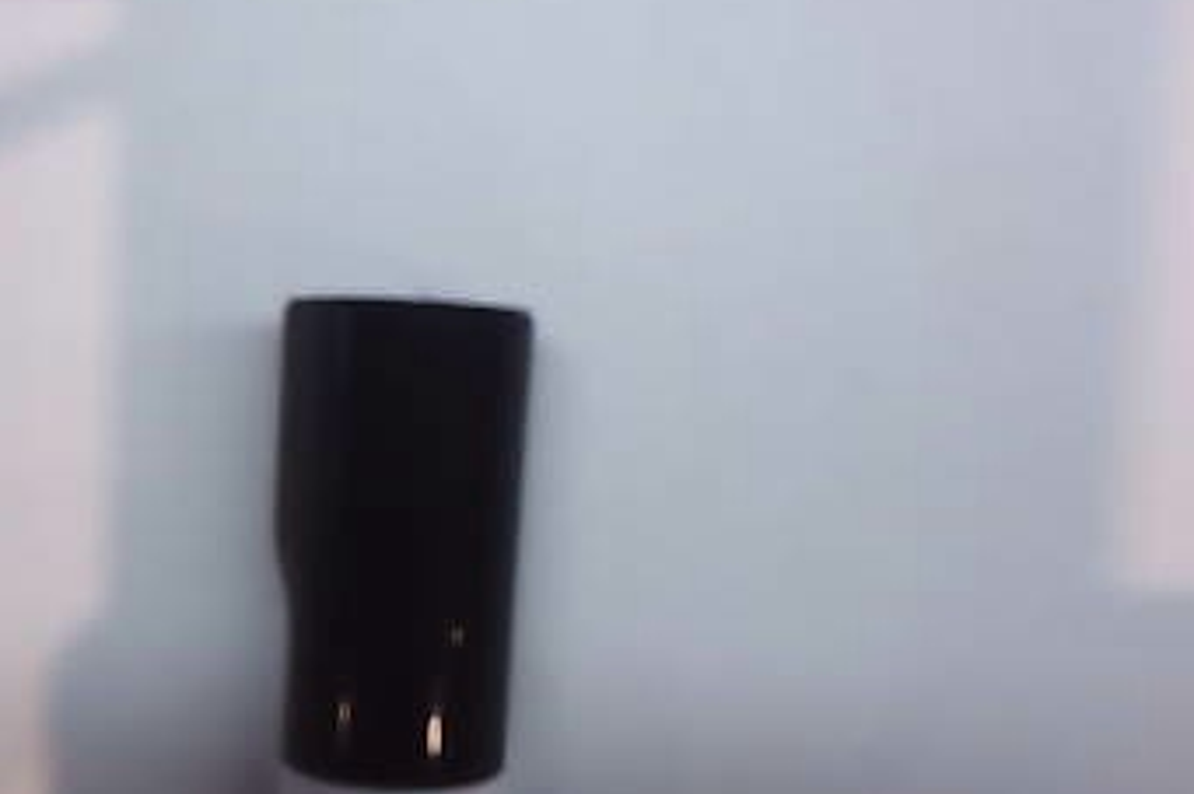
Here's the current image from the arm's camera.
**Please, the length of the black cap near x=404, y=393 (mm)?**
31 millimeters

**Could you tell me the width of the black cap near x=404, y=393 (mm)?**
16 millimeters

